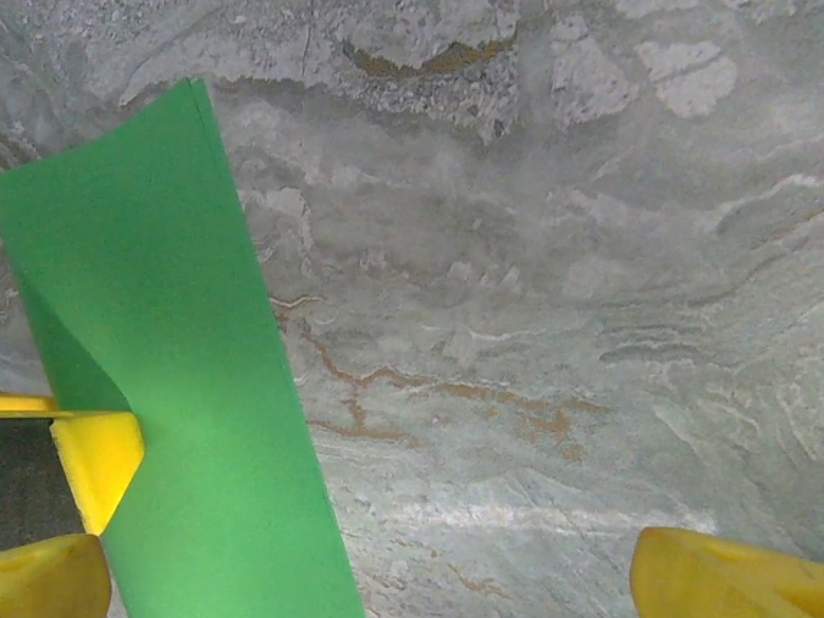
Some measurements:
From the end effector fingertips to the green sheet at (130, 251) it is 5.3 inches.
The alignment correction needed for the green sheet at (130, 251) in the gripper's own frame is 3.0 inches to the left and 0.9 inches up.
